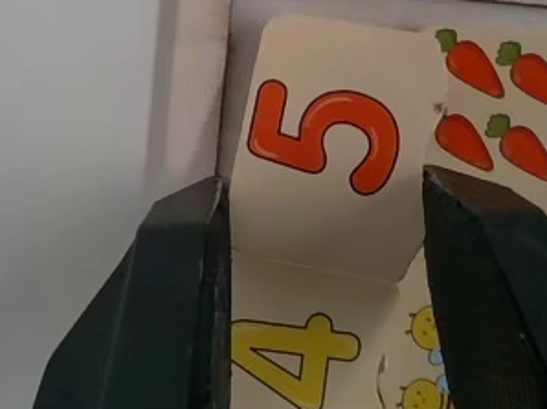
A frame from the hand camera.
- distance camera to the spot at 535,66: 108 mm
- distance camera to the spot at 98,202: 115 mm
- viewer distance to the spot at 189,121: 112 mm
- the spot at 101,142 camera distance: 113 mm
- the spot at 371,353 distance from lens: 116 mm
